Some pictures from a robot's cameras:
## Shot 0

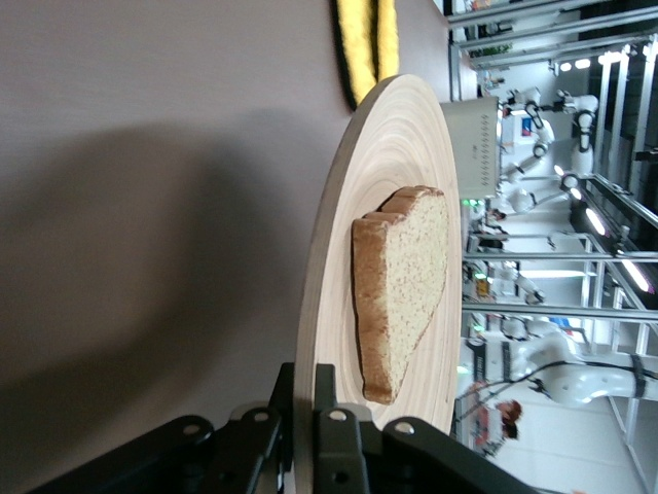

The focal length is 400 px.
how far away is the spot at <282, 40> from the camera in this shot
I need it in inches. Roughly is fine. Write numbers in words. thirteen inches
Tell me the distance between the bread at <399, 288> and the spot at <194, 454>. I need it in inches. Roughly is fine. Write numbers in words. six inches
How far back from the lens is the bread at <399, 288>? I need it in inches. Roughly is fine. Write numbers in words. nine inches
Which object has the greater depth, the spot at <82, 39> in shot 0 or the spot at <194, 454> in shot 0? the spot at <82, 39> in shot 0
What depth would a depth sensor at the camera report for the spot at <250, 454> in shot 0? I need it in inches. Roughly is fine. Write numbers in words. four inches
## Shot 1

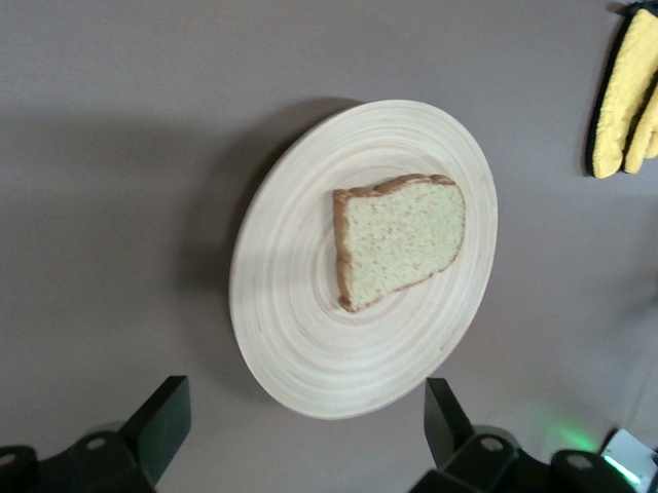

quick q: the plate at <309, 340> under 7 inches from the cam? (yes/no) no
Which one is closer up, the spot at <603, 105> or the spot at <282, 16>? the spot at <282, 16>
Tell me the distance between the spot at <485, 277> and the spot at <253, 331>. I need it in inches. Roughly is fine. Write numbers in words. eleven inches
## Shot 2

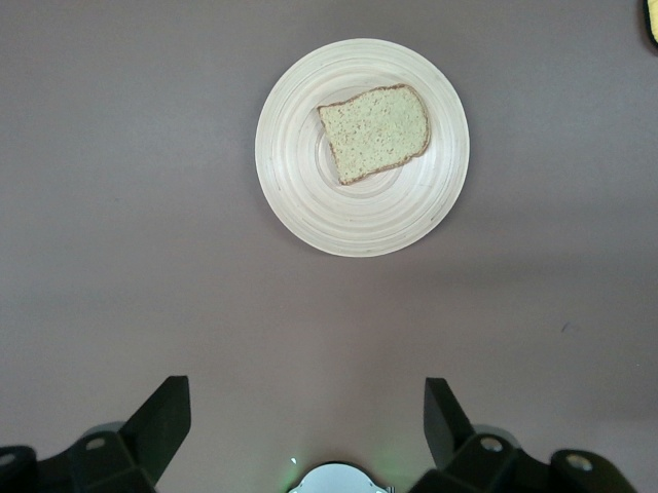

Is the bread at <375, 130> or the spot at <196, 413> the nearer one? the bread at <375, 130>
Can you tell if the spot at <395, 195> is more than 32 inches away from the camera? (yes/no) no
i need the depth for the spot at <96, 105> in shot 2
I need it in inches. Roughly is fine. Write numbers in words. twenty-four inches
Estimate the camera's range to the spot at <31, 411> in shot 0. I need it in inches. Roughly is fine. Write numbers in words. six inches
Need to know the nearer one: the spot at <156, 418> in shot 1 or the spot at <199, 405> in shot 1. the spot at <156, 418> in shot 1
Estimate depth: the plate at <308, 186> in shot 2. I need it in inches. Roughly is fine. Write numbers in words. twenty-four inches
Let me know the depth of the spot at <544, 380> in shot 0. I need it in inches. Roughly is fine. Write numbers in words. forty inches
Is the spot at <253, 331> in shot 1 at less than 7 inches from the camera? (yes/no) no
